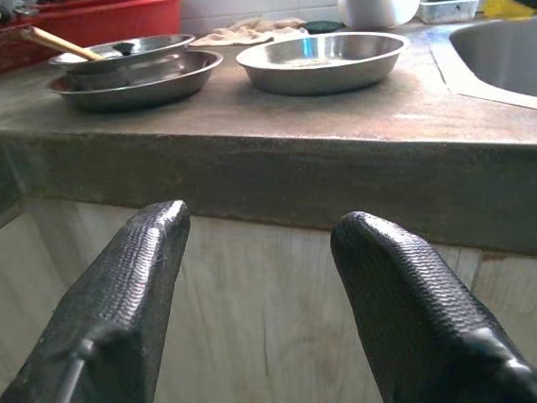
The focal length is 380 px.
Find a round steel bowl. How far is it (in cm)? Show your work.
Location: (169, 87)
Edges: (65, 99), (210, 71)
Size in the image = sqrt((210 - 65)**2 + (99 - 71)**2) = 148 px
Real size ~ 14.3 cm
Depth = focal length * real size / size in the image = 380 * 14.3 / 148 = 36.7 cm
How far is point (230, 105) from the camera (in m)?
0.35
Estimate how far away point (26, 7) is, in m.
0.65
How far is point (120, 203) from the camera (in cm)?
36.0
